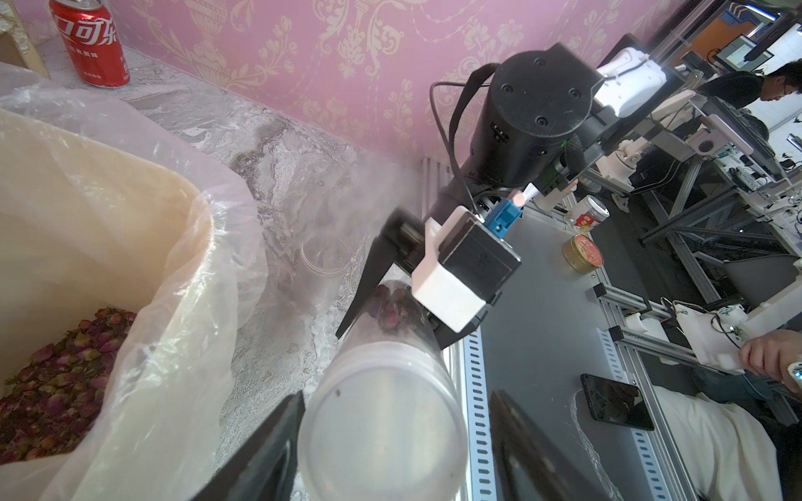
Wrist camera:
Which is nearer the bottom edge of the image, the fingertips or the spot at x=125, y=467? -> The spot at x=125, y=467 is nearer the bottom of the image than the fingertips.
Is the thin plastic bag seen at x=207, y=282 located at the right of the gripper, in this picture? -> No
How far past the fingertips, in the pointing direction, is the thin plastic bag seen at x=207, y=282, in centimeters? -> Roughly 6 centimeters ahead of the tips.
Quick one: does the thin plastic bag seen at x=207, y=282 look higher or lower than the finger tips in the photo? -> In the photo, the thin plastic bag seen at x=207, y=282 appears higher than the finger tips.
